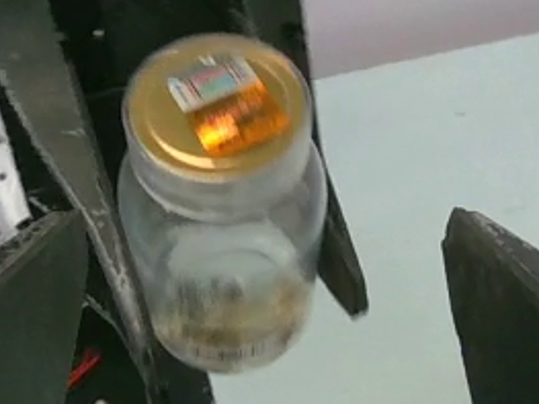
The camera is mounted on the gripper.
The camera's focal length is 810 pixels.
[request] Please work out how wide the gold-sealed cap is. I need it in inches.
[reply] 1.5 inches.
